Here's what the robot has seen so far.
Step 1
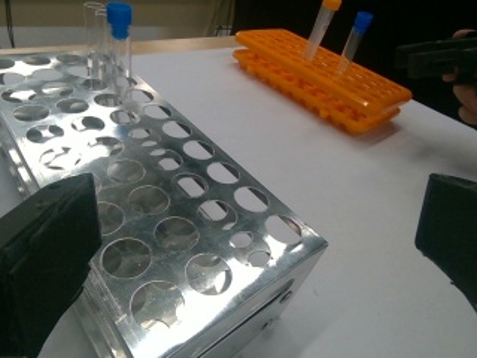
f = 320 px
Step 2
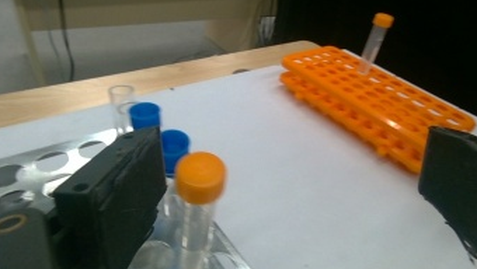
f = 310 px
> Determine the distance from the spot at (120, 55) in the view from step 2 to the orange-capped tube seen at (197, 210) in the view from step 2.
My estimate is 79.9 in.
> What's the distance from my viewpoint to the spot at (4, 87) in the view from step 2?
It's 61.2 in away.
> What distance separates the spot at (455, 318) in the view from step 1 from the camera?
Around 9.4 in.
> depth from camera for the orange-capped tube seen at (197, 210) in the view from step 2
It's 5.1 in away.
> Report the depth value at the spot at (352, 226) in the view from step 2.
Around 10.8 in.
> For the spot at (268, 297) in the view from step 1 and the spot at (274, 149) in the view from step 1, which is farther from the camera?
It's the spot at (274, 149) in the view from step 1.
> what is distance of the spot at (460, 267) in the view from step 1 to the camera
That's 3.2 in.
